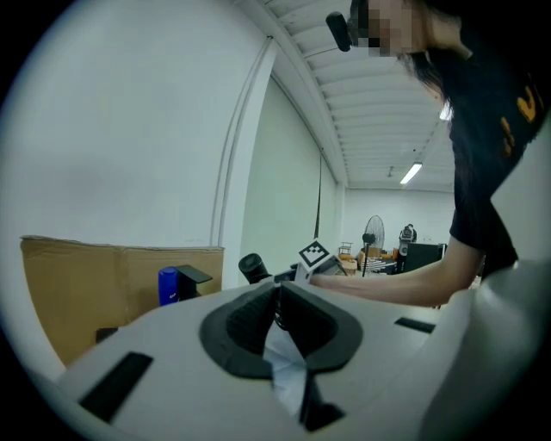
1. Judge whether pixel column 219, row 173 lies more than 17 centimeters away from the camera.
Yes.
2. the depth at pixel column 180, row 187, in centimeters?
32.9 centimeters.
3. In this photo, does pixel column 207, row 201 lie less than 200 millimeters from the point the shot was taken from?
No.
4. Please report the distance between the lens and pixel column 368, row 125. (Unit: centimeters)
156.3 centimeters.
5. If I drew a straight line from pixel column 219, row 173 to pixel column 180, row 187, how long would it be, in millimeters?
152 millimeters.
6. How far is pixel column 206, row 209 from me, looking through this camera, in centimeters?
40.5 centimeters.
